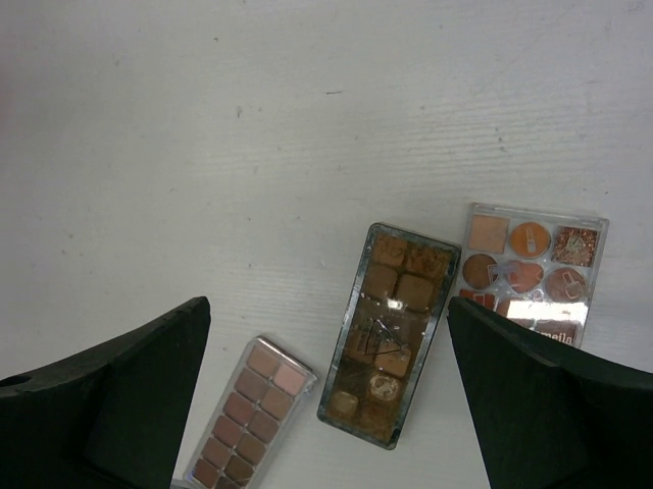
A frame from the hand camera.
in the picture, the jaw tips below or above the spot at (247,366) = above
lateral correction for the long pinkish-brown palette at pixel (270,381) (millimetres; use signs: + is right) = -37
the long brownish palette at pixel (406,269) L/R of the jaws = right
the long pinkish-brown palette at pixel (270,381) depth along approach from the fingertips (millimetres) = 28
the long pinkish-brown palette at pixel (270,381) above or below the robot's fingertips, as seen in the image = below
